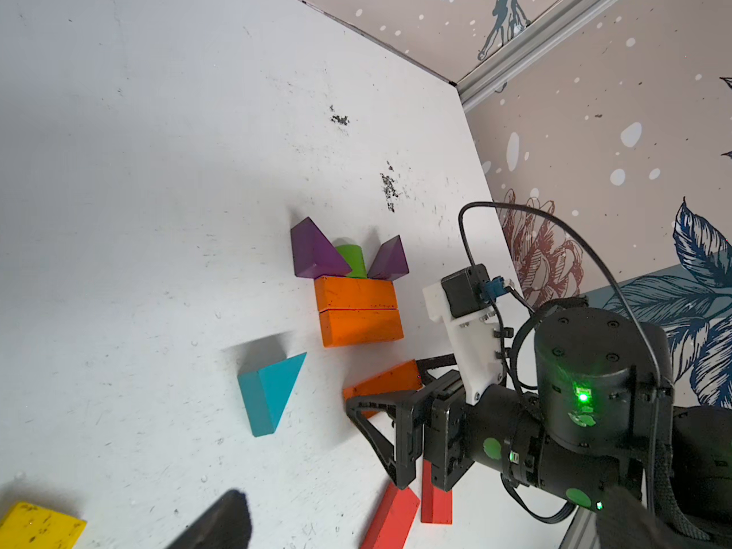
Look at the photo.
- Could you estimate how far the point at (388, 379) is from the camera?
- 14.6 inches from the camera.
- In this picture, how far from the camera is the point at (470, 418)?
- 10.8 inches from the camera.
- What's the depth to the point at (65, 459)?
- The depth is 8.6 inches.
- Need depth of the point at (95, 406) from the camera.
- It's roughly 9.2 inches from the lens.
